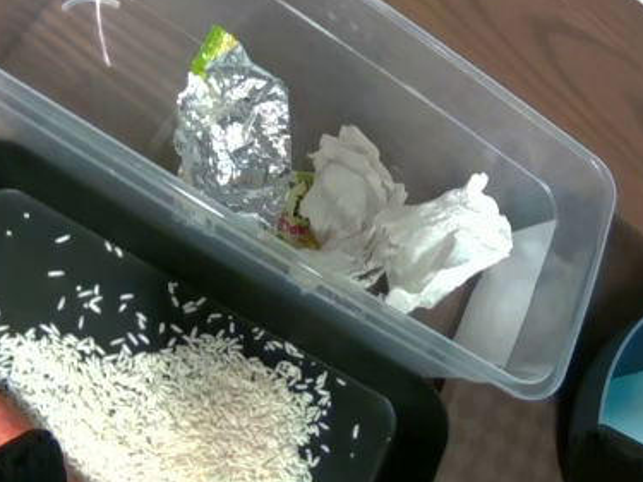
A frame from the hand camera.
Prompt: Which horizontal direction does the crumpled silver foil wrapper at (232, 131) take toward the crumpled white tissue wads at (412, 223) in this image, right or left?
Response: right

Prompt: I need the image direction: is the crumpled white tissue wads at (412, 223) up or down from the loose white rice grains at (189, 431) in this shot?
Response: up

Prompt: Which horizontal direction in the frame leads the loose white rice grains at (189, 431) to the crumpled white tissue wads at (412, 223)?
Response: right

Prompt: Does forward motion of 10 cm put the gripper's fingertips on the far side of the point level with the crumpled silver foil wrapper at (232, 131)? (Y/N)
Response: N

